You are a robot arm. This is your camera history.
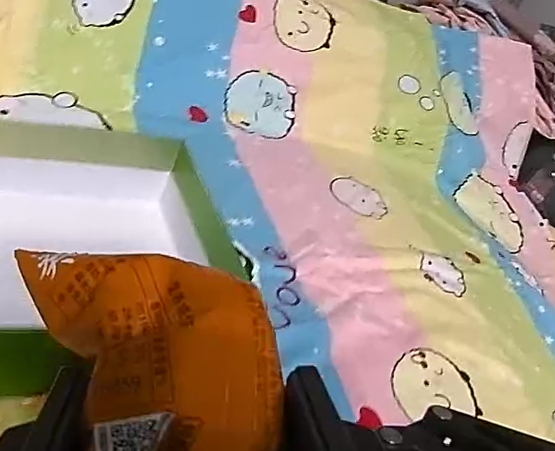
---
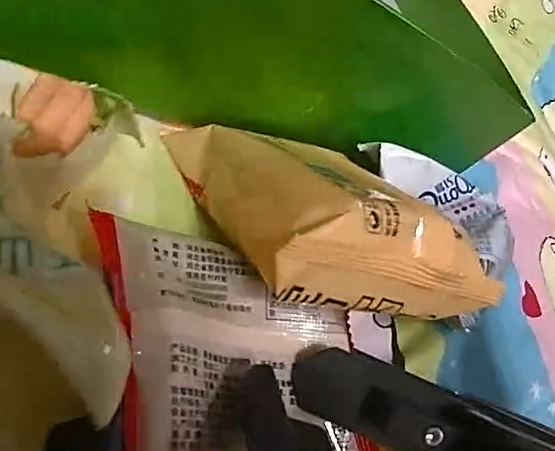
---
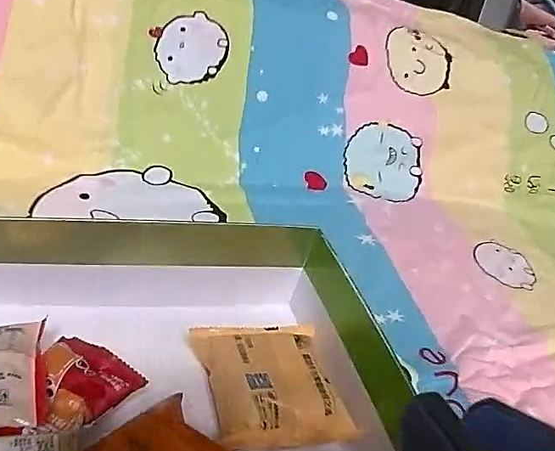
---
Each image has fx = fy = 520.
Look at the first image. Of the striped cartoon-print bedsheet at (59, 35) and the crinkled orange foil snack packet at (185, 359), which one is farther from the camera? striped cartoon-print bedsheet
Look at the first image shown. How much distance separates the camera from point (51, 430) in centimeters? 8.5
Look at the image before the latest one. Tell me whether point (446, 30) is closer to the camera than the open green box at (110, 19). no
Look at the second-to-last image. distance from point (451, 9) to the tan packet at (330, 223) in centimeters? 19.4
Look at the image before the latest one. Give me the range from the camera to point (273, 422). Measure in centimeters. 9.6
